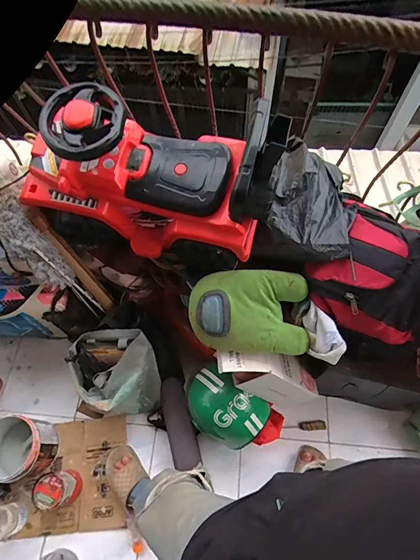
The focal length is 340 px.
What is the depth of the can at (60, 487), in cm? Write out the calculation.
Opposite edges: (32, 490), (81, 490)
Actual size ≈ 14.9 cm
Size in pixels = 81 − 32 = 49 px
Distance = focal length × actual size ÷ size in pixels = 340 × 14.9 ÷ 49 = 103.4 cm
